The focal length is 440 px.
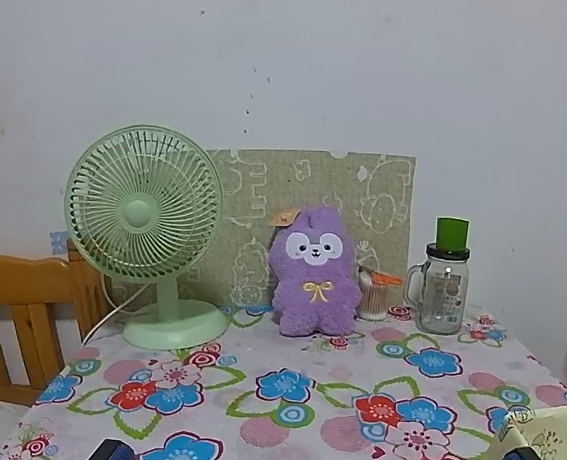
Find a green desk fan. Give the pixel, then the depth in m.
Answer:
(145,222), 0.539 m

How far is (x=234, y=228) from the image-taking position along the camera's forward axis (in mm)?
783

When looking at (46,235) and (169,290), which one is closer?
(169,290)

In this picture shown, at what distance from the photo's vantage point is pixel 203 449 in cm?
38.9

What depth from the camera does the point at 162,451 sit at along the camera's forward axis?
386 mm

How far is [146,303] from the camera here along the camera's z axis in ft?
2.624

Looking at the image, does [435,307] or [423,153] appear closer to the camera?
[435,307]

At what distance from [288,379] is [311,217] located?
0.305 metres

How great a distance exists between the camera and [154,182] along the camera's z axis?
0.541 metres

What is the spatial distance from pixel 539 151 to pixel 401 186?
30.6 centimetres

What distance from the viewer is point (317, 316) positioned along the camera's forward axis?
2.166 feet

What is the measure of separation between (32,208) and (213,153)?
380 mm

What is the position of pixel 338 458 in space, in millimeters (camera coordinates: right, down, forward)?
(52, 219, 375)

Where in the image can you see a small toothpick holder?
(375, 299)

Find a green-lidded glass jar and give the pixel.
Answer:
(442, 278)

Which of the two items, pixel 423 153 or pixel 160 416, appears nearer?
pixel 160 416

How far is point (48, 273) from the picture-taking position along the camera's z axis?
745 millimetres

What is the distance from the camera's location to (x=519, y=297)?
0.810 meters

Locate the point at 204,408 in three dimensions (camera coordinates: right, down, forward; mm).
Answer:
(-94, 202, 466)

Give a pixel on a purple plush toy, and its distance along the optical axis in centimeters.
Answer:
(314, 271), 67.5 centimeters

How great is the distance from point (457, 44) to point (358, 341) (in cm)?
57.7
